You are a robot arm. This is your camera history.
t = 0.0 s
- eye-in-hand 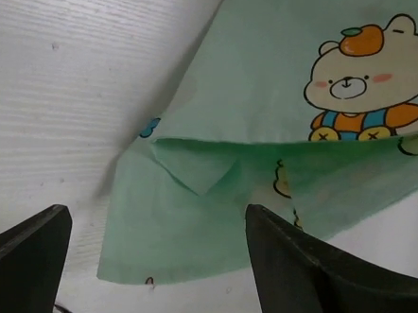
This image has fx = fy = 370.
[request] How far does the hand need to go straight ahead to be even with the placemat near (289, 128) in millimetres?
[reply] 103 millimetres.
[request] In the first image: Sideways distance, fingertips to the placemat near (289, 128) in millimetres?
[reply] 90 millimetres right.
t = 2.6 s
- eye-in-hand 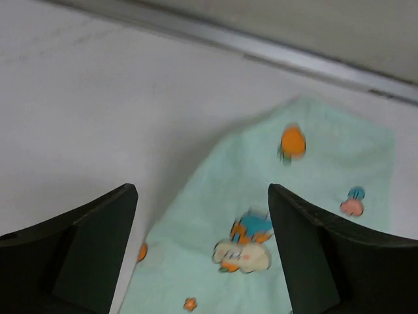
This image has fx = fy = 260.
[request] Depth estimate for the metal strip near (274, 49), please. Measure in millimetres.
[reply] 329 millimetres.
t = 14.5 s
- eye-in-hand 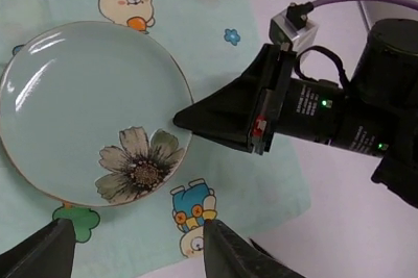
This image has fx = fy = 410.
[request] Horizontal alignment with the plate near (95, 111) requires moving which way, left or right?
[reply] Left.
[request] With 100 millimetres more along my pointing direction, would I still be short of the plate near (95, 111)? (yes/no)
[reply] Yes.
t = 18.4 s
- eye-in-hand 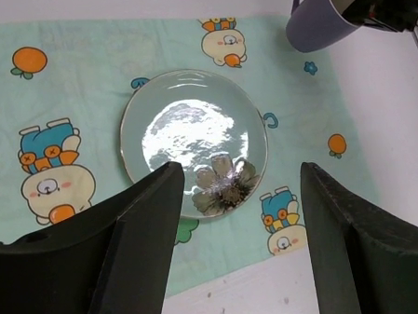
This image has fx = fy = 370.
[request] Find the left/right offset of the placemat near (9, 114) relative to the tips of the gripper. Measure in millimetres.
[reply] 266 millimetres left.
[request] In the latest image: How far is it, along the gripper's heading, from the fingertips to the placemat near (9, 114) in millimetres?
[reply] 185 millimetres.
